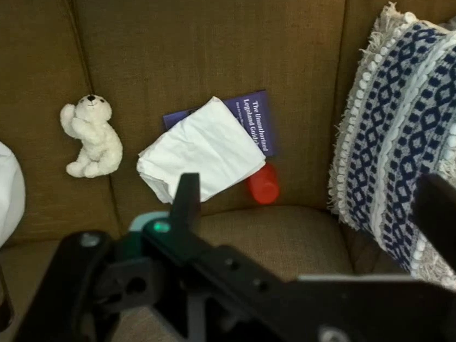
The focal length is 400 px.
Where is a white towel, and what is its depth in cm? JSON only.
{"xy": [207, 146], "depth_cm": 86.6}
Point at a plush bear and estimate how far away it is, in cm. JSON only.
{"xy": [86, 116], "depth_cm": 80.9}
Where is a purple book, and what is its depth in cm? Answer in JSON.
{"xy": [247, 105], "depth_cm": 86.1}
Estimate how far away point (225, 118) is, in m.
0.85
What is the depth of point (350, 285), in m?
0.09
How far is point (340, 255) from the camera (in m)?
0.90
